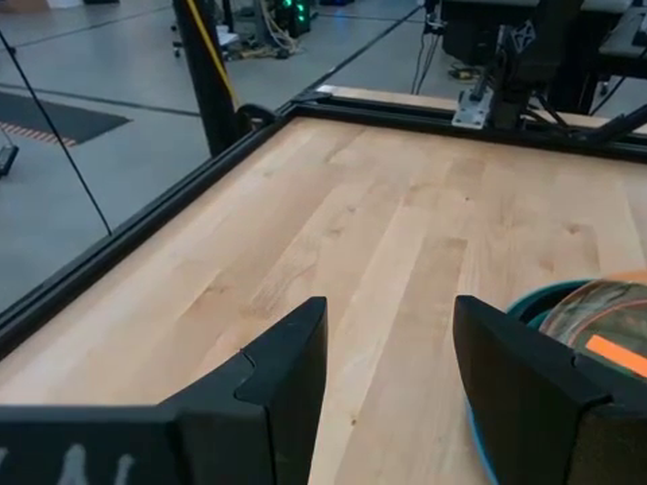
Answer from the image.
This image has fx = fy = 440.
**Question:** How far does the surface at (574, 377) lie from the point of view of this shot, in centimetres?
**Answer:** 6.3 cm.

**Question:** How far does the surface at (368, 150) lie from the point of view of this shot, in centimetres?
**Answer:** 69.1 cm.

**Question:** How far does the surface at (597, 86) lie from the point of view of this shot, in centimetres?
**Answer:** 96.5 cm.

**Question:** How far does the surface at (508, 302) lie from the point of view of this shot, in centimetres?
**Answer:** 41.3 cm.

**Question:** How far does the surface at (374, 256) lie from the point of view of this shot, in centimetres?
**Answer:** 47.7 cm.

